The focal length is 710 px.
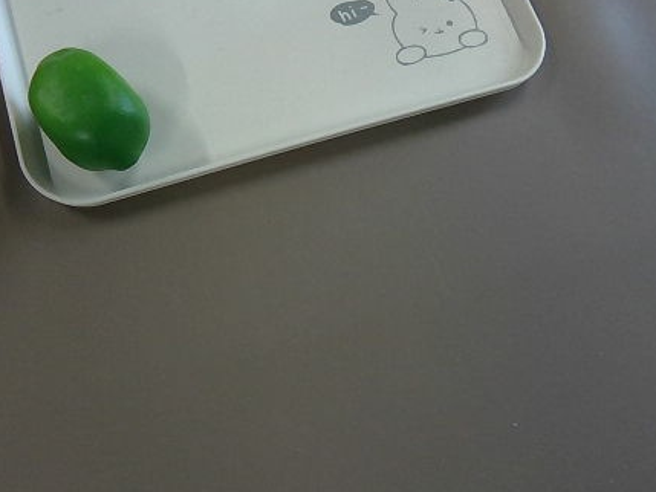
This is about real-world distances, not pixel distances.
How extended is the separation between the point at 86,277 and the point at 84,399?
6.1 cm

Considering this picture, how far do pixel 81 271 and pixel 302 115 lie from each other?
146mm

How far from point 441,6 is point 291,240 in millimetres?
178

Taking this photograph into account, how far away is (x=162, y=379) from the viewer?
35.8 cm

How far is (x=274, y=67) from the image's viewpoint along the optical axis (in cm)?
41.1

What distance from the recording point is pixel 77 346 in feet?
1.180

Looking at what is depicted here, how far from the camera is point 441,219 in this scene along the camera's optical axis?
0.395 m

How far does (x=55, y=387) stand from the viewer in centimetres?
35.3

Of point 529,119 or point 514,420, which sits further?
point 529,119

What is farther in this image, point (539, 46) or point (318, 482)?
point (539, 46)

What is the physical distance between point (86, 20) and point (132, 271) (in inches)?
6.06

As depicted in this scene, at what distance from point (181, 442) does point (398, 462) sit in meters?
0.106

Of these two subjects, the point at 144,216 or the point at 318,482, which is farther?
the point at 144,216

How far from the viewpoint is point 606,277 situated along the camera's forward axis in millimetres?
393

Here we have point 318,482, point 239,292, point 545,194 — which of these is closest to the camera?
point 318,482

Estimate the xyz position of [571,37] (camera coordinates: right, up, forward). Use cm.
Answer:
(15.2, 13.0, 43.6)

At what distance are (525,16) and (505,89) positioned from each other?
0.178 ft

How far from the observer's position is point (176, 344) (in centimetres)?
36.4

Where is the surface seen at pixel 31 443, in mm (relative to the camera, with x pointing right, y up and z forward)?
(-141, -94, 345)

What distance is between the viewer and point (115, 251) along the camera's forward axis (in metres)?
0.375

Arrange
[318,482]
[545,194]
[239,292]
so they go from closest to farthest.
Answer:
[318,482] → [239,292] → [545,194]

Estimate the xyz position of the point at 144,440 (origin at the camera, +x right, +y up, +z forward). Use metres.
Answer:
(-0.088, -0.094, 0.350)

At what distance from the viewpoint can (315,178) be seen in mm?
395
